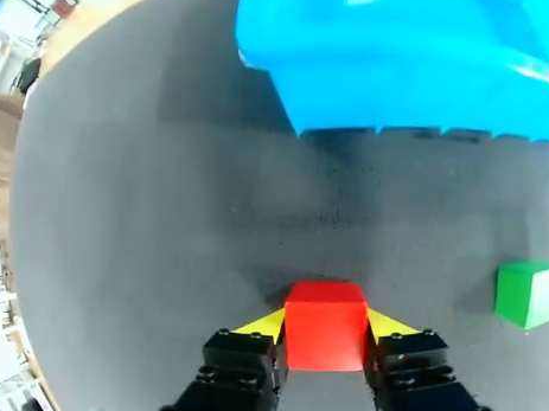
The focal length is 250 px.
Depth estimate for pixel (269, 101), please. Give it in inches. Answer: 4.7
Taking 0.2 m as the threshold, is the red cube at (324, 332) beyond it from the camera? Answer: No.
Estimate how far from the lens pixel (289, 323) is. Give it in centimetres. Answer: 8.5
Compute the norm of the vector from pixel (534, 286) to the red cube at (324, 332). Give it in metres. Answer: 0.098
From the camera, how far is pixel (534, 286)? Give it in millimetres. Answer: 59
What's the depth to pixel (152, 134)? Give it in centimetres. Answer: 13.1
